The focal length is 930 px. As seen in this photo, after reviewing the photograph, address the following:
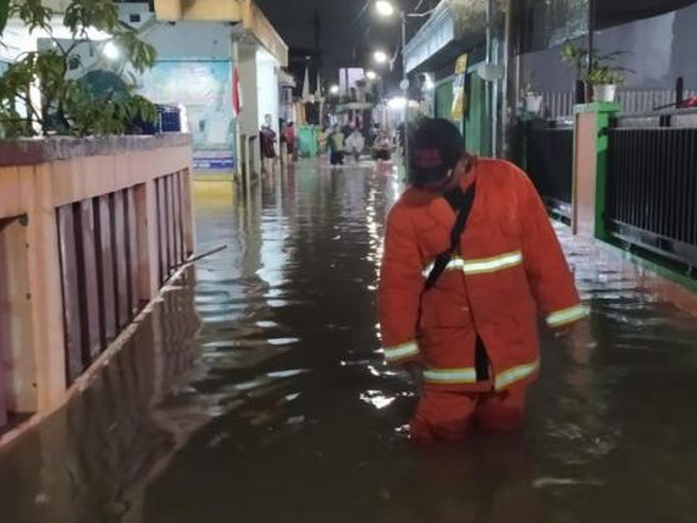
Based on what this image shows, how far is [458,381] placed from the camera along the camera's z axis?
4.23 m

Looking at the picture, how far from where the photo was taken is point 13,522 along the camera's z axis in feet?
12.0

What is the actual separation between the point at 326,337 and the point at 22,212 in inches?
99.0

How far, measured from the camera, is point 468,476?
400 cm

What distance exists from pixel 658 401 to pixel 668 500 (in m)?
1.37

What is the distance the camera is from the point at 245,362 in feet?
19.5

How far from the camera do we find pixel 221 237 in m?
12.2

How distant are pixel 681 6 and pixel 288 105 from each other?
111 ft

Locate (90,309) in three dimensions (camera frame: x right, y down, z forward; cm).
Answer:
(-159, 29, 586)

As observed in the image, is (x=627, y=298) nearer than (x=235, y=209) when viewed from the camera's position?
Yes

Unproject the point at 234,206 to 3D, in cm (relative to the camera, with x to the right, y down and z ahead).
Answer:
(-202, -97, 1666)

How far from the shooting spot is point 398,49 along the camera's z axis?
43.4 meters

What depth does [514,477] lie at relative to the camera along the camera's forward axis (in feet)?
13.1

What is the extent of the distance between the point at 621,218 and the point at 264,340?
4.37 m

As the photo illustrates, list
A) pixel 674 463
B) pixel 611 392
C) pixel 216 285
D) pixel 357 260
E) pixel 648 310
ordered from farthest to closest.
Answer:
pixel 357 260, pixel 216 285, pixel 648 310, pixel 611 392, pixel 674 463

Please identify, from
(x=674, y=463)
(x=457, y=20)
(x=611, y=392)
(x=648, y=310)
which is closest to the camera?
(x=674, y=463)

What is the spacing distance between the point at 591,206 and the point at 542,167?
3498 mm

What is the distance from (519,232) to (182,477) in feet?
6.04

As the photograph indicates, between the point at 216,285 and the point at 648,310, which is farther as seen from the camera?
the point at 216,285

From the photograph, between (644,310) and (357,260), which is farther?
(357,260)

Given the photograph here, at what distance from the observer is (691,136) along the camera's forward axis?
7243mm

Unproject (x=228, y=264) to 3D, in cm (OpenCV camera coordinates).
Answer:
(-125, 3, 982)

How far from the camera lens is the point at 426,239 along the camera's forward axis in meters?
4.19
